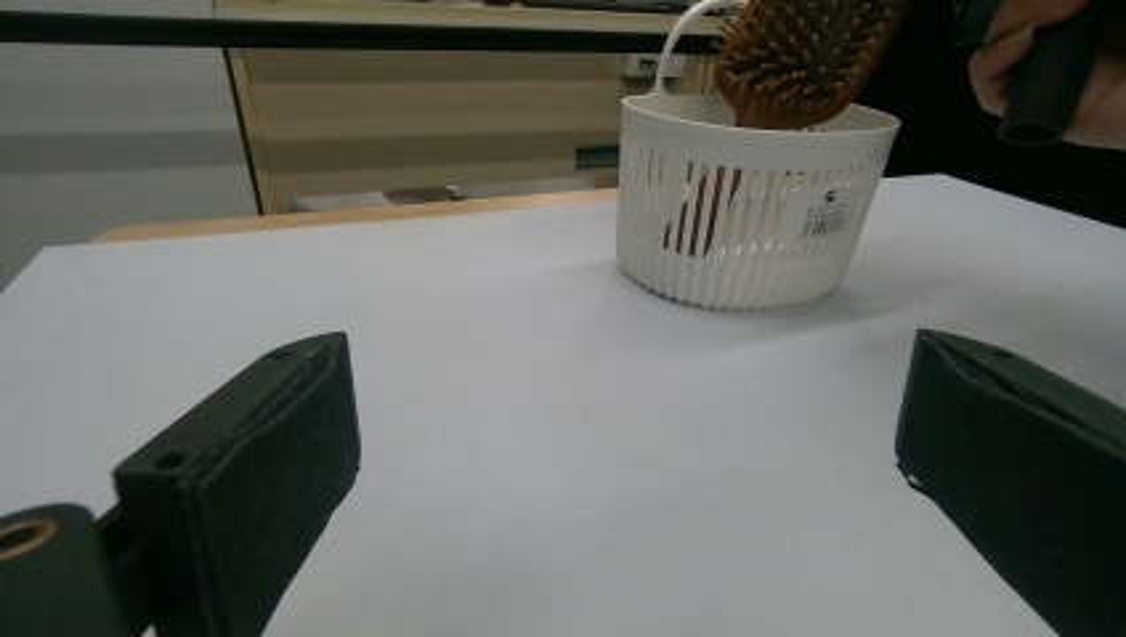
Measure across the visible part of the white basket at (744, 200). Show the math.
Physical size: about 14.3 cm
Opposite edges: (622, 119), (867, 209)
Size in pixels = sqrt((867 - 622)^2 + (209 - 119)^2) = 261 px
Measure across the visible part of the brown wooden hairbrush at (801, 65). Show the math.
Physical size: about 8.0 cm
Opposite edges: (718, 65), (875, 65)
Size in pixels = 875 - 718 = 157 px
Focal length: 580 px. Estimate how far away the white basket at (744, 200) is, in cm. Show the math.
Depth = focal length * physical size / size in pixels = 580 * 14.3 / 261 = 31.8 cm
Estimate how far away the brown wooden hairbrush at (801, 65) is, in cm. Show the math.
Depth = focal length * physical size / size in pixels = 580 * 8.0 / 157 = 29.6 cm
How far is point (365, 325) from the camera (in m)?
0.297
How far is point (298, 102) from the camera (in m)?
1.264
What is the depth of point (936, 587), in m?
0.175
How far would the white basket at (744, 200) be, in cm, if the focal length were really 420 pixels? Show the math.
Depth = focal length * physical size / size in pixels = 420 * 14.3 / 261 = 23.0 cm
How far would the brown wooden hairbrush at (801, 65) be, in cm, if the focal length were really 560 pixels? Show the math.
Depth = focal length * physical size / size in pixels = 560 * 8.0 / 157 = 28.5 cm
